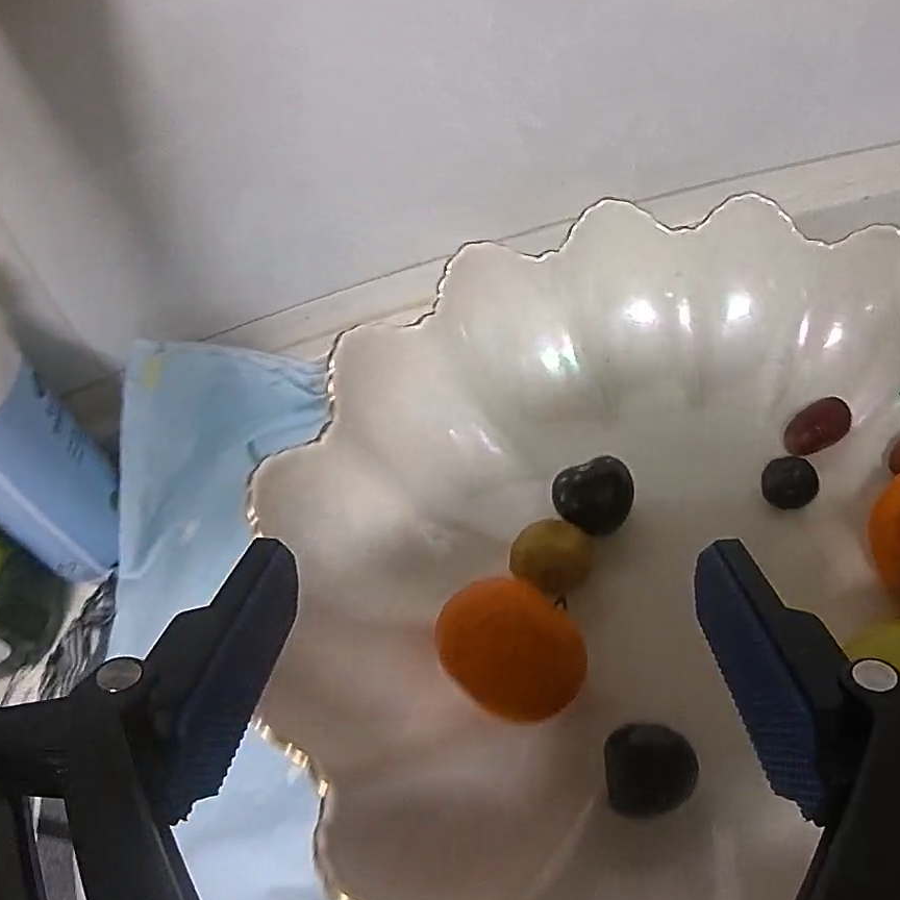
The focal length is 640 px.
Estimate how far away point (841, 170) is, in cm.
28.8
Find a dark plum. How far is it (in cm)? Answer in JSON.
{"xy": [592, 493], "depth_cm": 21.5}
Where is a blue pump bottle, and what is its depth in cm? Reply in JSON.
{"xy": [3, 441], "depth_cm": 18.7}
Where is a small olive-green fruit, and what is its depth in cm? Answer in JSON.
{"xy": [551, 553], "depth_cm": 20.2}
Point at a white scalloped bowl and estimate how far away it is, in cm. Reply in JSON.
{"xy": [669, 338], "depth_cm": 25.7}
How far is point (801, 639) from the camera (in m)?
0.08
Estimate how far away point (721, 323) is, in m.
0.25
